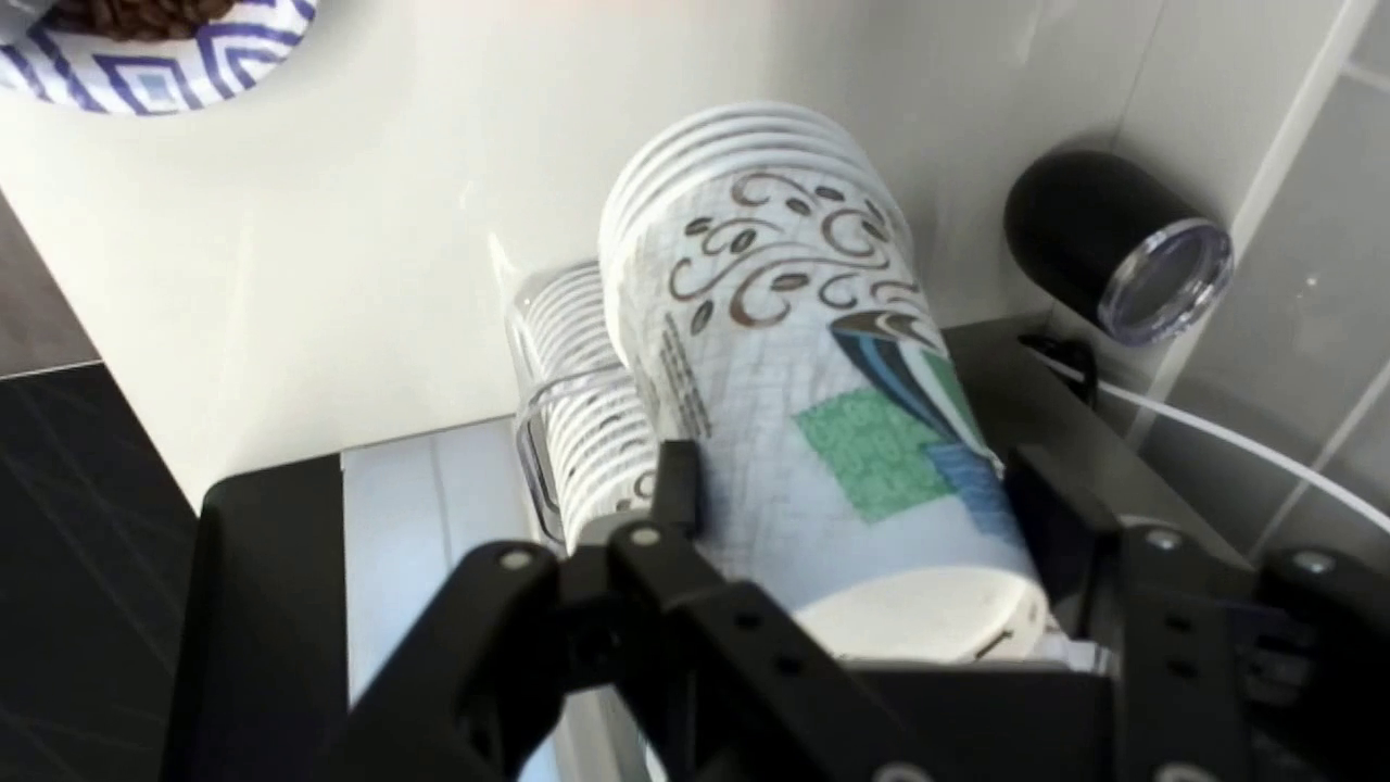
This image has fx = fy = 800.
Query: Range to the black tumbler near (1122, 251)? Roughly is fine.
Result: 0.44 m.
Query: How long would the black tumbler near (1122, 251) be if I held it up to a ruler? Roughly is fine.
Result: 0.13 m.
